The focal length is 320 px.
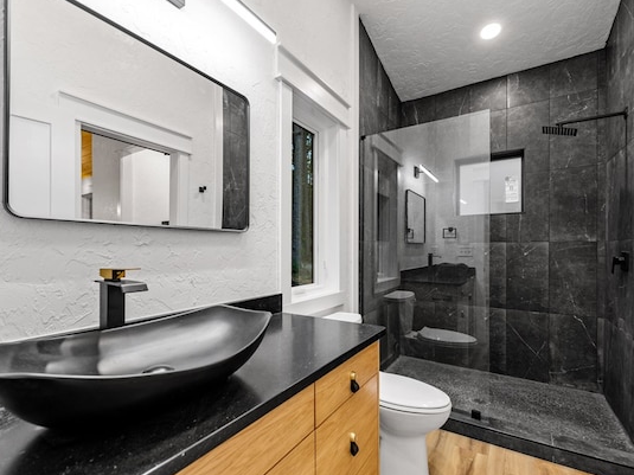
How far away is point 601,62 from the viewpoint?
8.67 ft

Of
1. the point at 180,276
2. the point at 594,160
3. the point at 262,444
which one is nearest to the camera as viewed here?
the point at 262,444

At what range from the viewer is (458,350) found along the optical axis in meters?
2.53

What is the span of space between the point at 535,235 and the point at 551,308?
0.62 m

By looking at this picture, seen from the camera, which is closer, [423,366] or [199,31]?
[199,31]

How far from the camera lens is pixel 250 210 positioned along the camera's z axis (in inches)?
56.6

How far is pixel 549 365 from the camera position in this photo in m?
2.70

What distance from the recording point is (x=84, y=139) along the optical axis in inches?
34.7

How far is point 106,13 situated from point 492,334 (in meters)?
3.32

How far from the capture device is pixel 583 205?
2642 millimetres

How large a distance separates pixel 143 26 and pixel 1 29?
39cm

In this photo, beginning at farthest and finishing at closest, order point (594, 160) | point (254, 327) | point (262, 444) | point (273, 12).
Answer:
point (594, 160) → point (273, 12) → point (254, 327) → point (262, 444)

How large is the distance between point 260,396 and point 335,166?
1772 mm

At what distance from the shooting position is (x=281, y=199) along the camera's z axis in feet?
5.24

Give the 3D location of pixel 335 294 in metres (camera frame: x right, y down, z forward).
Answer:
(0.12, 0.37, 2.12)

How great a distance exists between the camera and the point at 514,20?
238cm

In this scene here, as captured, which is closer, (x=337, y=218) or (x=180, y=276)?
(x=180, y=276)

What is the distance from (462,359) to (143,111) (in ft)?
8.60

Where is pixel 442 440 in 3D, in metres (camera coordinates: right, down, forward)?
(0.77, 1.24, 2.00)

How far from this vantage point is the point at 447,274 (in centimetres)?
250

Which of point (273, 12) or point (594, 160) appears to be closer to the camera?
point (273, 12)

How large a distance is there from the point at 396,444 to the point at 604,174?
256 centimetres

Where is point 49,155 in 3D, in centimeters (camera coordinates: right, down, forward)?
(-67, -21, 80)
